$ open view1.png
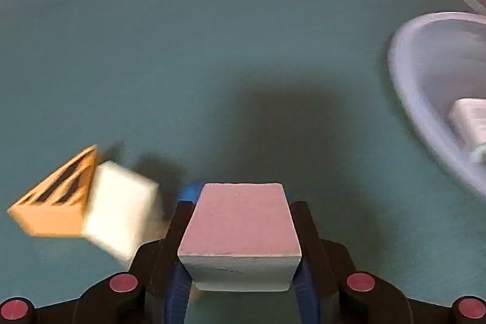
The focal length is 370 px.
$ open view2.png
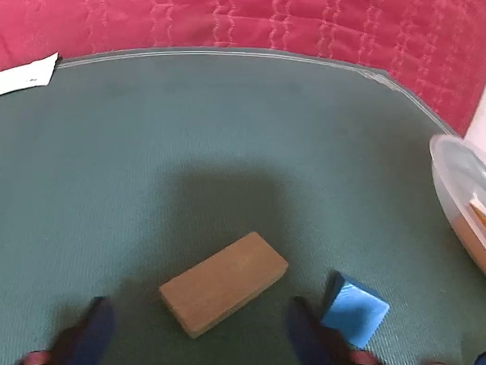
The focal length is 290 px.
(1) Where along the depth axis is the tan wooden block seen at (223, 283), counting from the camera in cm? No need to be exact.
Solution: 13 cm
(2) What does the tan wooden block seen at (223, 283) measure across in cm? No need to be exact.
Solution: 3 cm
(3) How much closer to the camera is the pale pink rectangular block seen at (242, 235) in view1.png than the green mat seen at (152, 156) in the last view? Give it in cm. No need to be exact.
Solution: 11 cm
